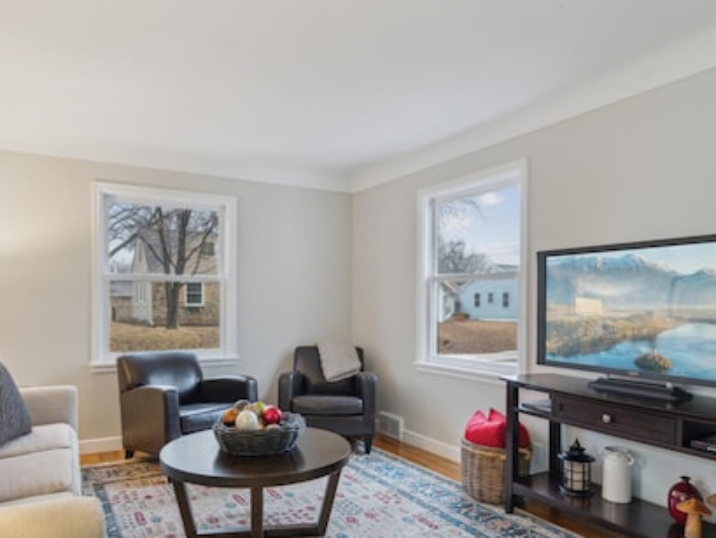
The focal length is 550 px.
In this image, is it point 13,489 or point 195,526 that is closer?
point 13,489

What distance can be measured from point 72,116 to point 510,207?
9.98 ft

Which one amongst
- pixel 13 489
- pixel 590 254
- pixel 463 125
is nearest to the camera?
pixel 13 489

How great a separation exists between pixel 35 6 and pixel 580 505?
339 cm

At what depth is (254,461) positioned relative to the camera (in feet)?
8.05

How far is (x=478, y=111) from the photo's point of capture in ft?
12.0

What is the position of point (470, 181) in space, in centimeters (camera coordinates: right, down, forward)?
(82, -63, 409)

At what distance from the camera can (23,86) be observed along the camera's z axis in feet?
10.8

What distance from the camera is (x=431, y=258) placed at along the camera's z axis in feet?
14.9

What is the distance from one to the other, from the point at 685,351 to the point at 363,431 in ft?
7.61

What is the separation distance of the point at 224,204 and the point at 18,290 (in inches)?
67.7

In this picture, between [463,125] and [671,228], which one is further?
[463,125]

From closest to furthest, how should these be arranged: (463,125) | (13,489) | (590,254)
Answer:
(13,489), (590,254), (463,125)

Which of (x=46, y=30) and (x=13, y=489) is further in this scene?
(x=46, y=30)

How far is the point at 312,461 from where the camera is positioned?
8.06ft

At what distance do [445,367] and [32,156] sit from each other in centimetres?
348

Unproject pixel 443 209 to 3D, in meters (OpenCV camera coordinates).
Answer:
(0.69, -0.47, 4.50)

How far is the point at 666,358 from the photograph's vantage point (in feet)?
8.48

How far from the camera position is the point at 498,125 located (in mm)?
3826

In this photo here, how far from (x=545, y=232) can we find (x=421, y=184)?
135cm

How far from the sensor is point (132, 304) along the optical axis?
14.9 ft

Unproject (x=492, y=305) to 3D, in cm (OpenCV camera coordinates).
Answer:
(98, 27, 400)

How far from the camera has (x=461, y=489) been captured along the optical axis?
3396 millimetres
